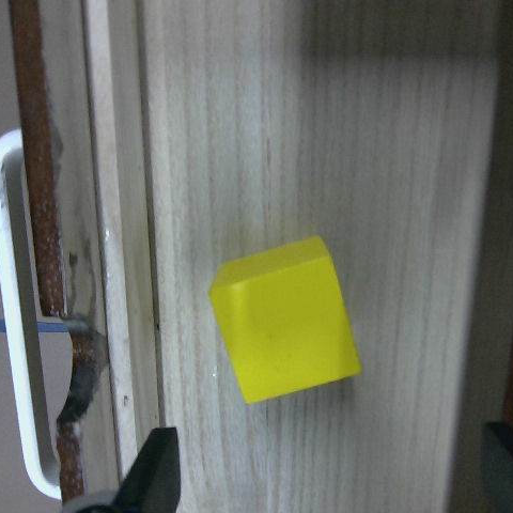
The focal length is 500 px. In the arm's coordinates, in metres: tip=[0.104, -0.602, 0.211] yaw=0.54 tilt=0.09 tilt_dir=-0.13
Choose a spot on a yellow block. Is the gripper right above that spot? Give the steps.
Yellow block: pixel (277, 298)
Spot straight below the gripper: (313, 385)
Gap right in the picture ≈ -0.013 m
Gap up in the picture ≈ 0.036 m
Picture right, in the arm's axes = (cos(yaw), sin(yaw)) = (cos(0.54), sin(0.54)) = (0.858, 0.514)
Picture up, in the arm's axes = (-sin(yaw), cos(yaw)) = (-0.514, 0.858)
Move = gap right * picture right + gap up * picture up = -0.013 * (0.858, 0.514) + 0.036 * (-0.514, 0.858) = (-0.030, 0.024) m
Goal = tip + move = (0.104, -0.602) + (-0.030, 0.024) = (0.074, -0.578) m
Distance to move = sqrt((-0.030)^2 + 0.024^2) = 0.038 m
Lined up (within 0.02 m)? 0.038 >= 0.02, so no
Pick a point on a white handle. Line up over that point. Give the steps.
White handle: pixel (5, 159)
Spot straight below the gripper: (313, 385)
Gap right in the picture ≈ -0.118 m
Gap up in the picture ≈ 0.092 m
Picture right, in the arm's axes = (cos(yaw), sin(yaw)) = (cos(0.54), sin(0.54)) = (0.858, 0.514)
Picture up, in the arm's axes = (-sin(yaw), cos(yaw)) = (-0.514, 0.858)
Move = gap right * picture right + gap up * picture up = -0.118 * (0.858, 0.514) + 0.092 * (-0.514, 0.858) = (-0.149, 0.018) m
Goal = tip + move = (0.104, -0.602) + (-0.149, 0.018) = (-0.045, -0.584) m
Distance to move = sqrt((-0.149)^2 + 0.018^2) = 0.150 m
Lined up already (within 0.02 m)? 0.150 >= 0.02, so no
